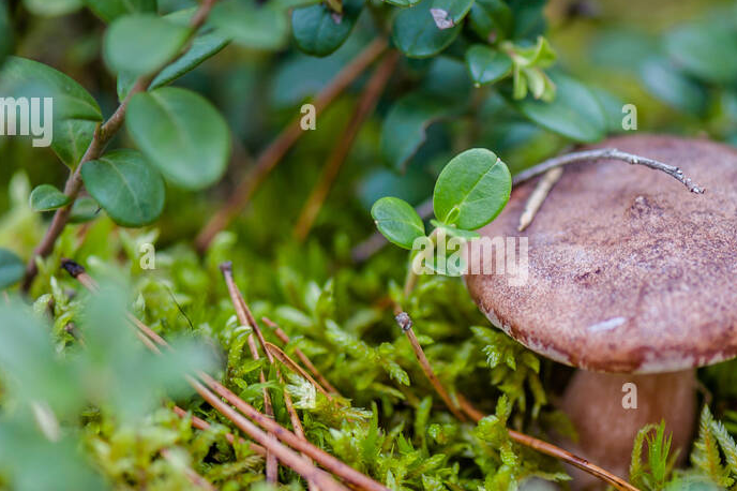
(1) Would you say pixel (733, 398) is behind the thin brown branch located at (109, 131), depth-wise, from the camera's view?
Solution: yes
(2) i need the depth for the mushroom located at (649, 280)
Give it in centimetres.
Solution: Around 18.2cm.
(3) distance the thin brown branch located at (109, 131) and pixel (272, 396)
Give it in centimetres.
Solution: Best guess: 5.1cm.
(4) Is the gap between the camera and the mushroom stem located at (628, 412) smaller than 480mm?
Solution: yes
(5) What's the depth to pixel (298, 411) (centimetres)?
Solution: 20.5cm, roughly.
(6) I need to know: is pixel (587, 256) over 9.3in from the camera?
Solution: no
